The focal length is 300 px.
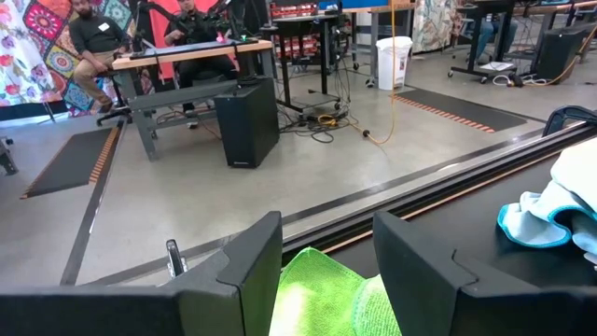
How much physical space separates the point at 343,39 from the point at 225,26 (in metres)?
1.41

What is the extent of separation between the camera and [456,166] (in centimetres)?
192.0

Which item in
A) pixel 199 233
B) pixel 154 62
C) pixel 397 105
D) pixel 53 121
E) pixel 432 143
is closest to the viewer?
pixel 199 233

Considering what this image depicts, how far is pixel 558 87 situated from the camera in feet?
10.02

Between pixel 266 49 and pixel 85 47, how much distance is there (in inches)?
71.55

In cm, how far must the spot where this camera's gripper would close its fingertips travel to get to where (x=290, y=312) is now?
15.7

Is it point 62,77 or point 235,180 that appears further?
point 62,77

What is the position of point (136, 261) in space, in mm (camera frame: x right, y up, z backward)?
(-791, -437, -1443)

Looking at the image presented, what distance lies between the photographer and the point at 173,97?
6.574 feet

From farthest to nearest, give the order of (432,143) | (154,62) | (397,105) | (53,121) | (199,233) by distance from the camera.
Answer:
(53,121), (397,105), (432,143), (154,62), (199,233)

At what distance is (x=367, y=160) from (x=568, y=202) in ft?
5.99

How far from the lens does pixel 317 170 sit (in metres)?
2.04

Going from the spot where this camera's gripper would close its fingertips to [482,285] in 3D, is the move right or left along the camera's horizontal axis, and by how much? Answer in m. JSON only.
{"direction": "right", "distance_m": 0.025}

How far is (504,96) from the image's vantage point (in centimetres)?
298.5

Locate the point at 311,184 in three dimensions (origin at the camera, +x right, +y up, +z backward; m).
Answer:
(0.062, -0.084, -1.894)

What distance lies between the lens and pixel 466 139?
2.25m

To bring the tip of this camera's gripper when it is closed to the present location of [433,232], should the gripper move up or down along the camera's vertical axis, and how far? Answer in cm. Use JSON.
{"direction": "down", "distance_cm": 4.8}

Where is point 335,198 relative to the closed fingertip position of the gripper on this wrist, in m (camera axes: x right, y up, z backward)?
(0.187, -0.139, -1.632)

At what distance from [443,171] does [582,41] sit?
254.5 cm

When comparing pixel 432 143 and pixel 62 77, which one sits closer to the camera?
pixel 432 143

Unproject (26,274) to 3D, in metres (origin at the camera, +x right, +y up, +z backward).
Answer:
(-1.318, -0.499, -1.437)

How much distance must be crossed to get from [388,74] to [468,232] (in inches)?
129.49

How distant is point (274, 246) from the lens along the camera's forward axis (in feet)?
0.29

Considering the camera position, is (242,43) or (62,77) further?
(62,77)

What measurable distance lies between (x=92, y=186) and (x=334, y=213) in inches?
68.14

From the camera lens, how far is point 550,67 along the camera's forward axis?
3.14 m

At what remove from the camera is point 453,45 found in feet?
15.03
